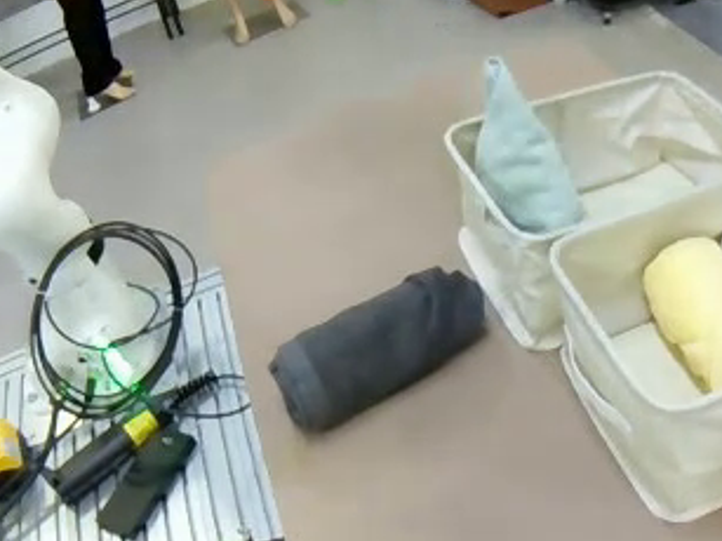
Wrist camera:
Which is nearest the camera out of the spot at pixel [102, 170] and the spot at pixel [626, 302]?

The spot at pixel [626, 302]

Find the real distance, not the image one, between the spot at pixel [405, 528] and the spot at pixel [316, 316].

29.5 centimeters

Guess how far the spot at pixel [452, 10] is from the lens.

355.6 centimeters

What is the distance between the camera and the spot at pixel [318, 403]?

75.7 centimeters

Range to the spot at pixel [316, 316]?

91.7 centimeters

